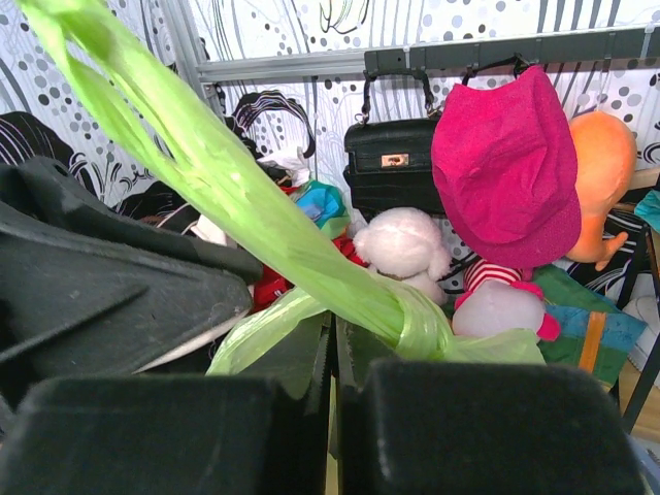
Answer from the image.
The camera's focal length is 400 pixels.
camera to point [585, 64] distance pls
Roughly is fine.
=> 19 inches
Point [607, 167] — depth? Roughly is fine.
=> 18 inches
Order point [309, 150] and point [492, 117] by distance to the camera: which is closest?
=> Point [492, 117]
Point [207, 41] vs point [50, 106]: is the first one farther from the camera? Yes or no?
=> Yes
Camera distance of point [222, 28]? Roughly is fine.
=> 28 inches
